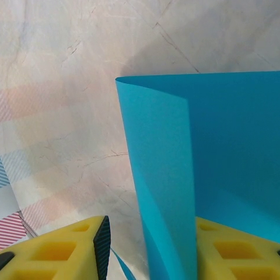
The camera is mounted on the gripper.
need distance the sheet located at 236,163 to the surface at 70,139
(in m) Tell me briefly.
Roughly 0.165 meters.
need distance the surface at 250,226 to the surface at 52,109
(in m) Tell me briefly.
Roughly 0.197 meters.
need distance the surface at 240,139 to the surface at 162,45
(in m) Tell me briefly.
Roughly 0.055 meters.
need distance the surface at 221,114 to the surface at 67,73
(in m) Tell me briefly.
Roughly 0.134 meters.
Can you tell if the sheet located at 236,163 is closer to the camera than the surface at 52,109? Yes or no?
Yes.
